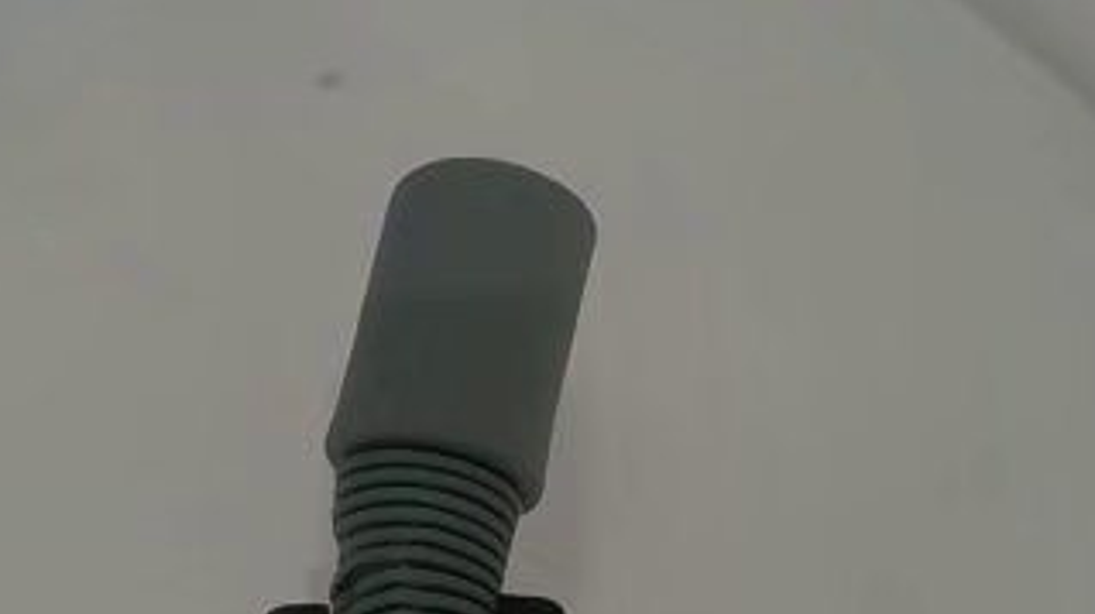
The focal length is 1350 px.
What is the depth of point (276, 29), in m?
0.31
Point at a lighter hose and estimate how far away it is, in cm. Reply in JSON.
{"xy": [417, 560], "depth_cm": 16.2}
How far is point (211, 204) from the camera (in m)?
0.29
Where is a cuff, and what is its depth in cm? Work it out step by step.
Pixel: (458, 334)
Edge pixels: (364, 300), (568, 350)
Apparent span = √((568 - 364)² + (350 - 300)²) = 210 px
Actual span ≈ 2.7 cm
Distance from the camera = focal length · actual span / apparent span = 1350 · 2.7 / 210 = 17.4 cm
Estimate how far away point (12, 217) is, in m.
0.29
